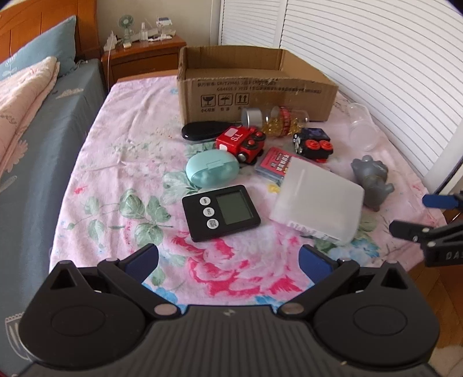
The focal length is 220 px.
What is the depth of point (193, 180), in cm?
23.1
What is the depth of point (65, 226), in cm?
19.2
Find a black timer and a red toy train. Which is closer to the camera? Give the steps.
Black timer: at (219, 211), depth ≈ 21.1 cm
Red toy train: at (242, 142), depth ≈ 25.0 cm
Depths: 21.1 < 25.0
Closer to the camera: black timer
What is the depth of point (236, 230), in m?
0.200
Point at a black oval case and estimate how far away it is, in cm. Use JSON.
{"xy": [202, 131], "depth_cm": 28.4}
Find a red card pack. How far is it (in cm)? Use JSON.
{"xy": [275, 164], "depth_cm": 25.3}
